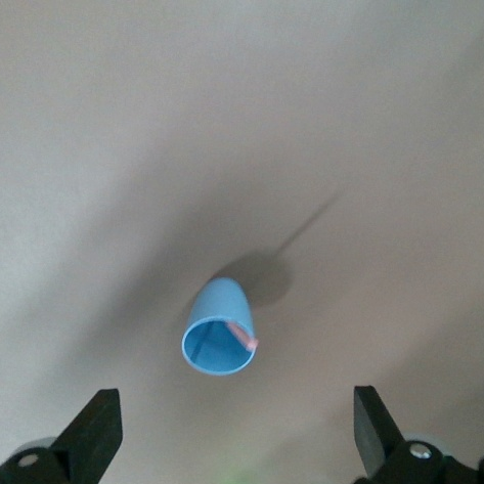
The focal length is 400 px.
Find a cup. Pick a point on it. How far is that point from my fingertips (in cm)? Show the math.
Where the fingertips would meet: pixel (238, 391), depth ≈ 16.4 cm
Cup: pixel (221, 332), depth ≈ 47.9 cm
Ahead = object depth - fingertip depth = 47.9 - 16.4 = 31.5 cm
Right of the fingertips ≈ -4.1 cm
Down from the fingertips ≈ 4.3 cm
Total distance = √(ahead² + right² + down²) = √(31.5² + (-4.1)² + 4.3²) = 32.1 cm
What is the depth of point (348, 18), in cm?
38.3
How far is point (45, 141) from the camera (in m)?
0.41
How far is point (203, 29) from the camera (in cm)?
37.7
